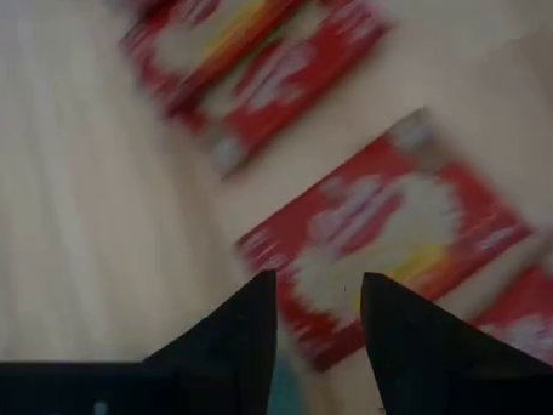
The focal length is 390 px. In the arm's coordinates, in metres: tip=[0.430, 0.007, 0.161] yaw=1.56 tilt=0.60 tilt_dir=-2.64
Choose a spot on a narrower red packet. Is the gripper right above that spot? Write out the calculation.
Narrower red packet: at (402, 217)
Going straight down, the gripper lands at: (383, 288)
Error right in the image ~ 0.015 m
Error up in the image ~ 0.045 m
Image right, in the arm's axes = (cos(yaw), sin(yaw)) = (cos(1.56), sin(1.56)) = (0.011, 1.000)
Image up, in the arm's axes = (-sin(yaw), cos(yaw)) = (-1.000, 0.011)
Move = error right * image right + error up * image up = 0.015 * (0.011, 1.000) + 0.045 * (-1.000, 0.011) = (-0.045, 0.015) m
Target = tip + move = (0.430, 0.007) + (-0.045, 0.015) = (0.385, 0.022) m
Length of the move = sqrt((-0.045)**2 + 0.015**2) = 0.047 m
Lined up (within 0.02 m)? 0.047 >= 0.02, so no
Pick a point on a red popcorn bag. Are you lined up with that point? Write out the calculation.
Red popcorn bag: at (318, 46)
Going straight down, the gripper lands at: (383, 288)
Error right in the image ~ -0.034 m
Error up in the image ~ 0.166 m
Image right, in the arm's axes = (cos(yaw), sin(yaw)) = (cos(1.56), sin(1.56)) = (0.011, 1.000)
Image up, in the arm's axes = (-sin(yaw), cos(yaw)) = (-1.000, 0.011)
Move = error right * image right + error up * image up = -0.034 * (0.011, 1.000) + 0.166 * (-1.000, 0.011) = (-0.166, -0.032) m
Target = tip + move = (0.430, 0.007) + (-0.166, -0.032) = (0.264, -0.025) m
Length of the move = sqrt((-0.166)**2 + (-0.032)**2) = 0.169 m
Lined up (within 0.02 m)? 0.169 >= 0.02, so no
